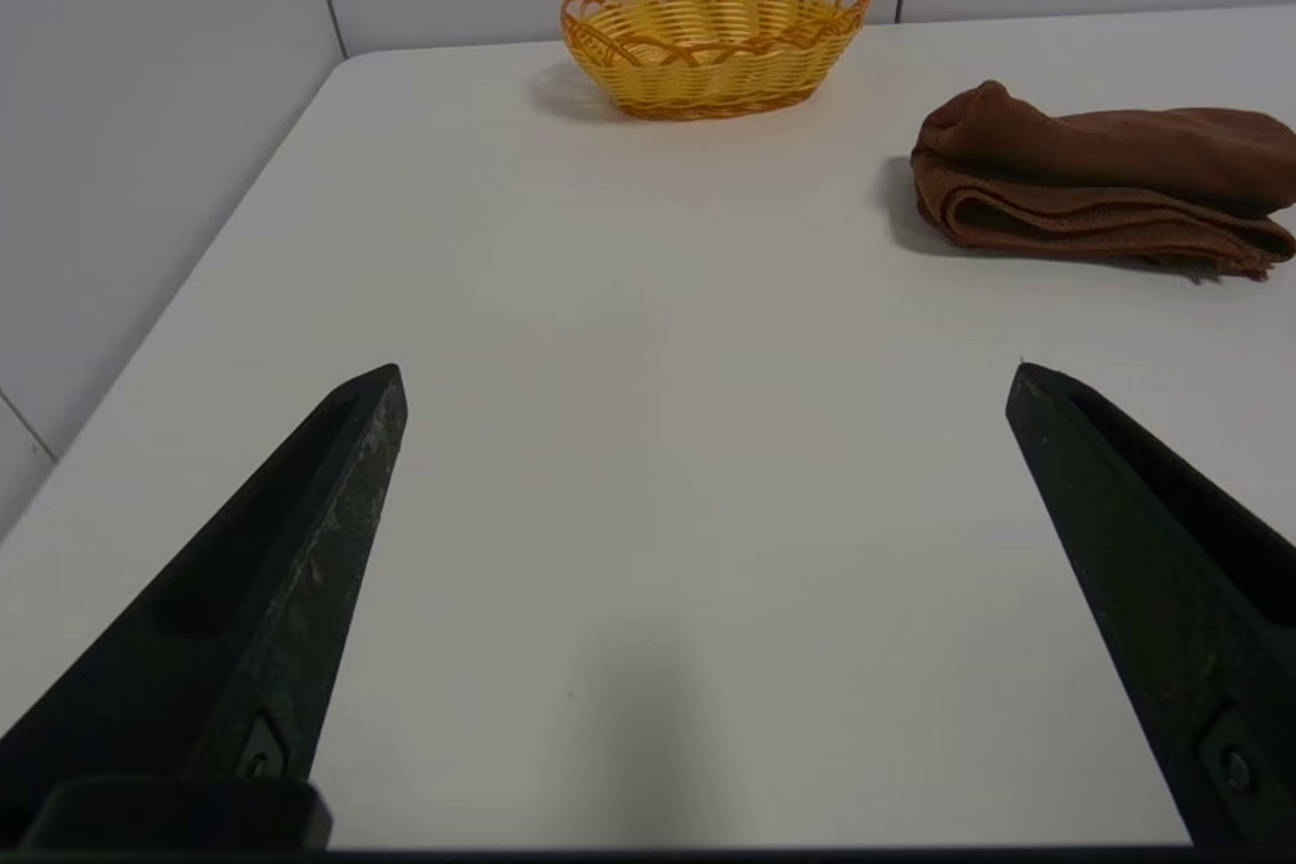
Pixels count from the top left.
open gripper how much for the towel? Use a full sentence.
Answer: In reality, the towel is 6.6 cm wide.
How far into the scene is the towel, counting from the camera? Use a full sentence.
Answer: The depth of the towel is 35.6 cm.
